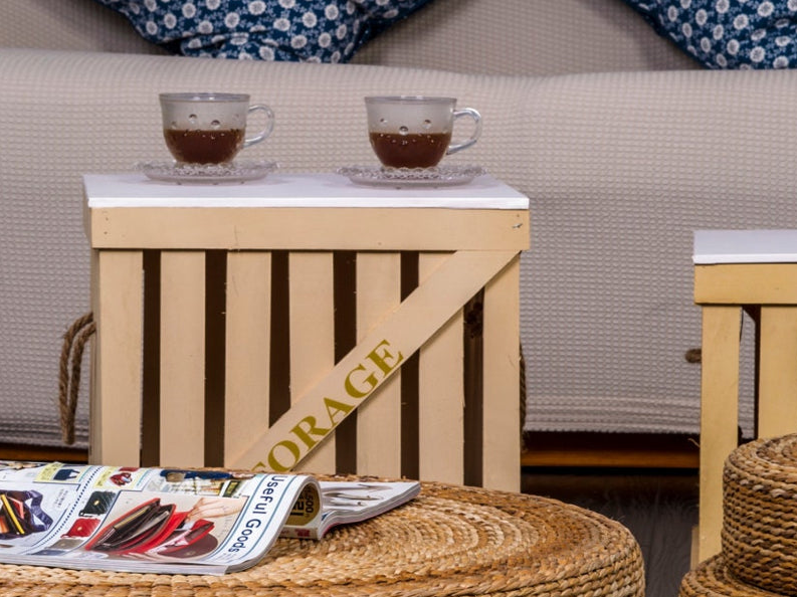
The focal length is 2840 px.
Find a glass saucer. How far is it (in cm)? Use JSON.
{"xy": [411, 176], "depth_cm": 256.3}
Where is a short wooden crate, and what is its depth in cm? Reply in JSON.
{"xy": [307, 327], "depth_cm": 250.8}
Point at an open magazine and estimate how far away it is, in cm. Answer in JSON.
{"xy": [108, 515], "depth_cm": 211.1}
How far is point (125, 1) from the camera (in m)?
3.57
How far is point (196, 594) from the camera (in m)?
1.96
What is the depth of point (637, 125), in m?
3.21
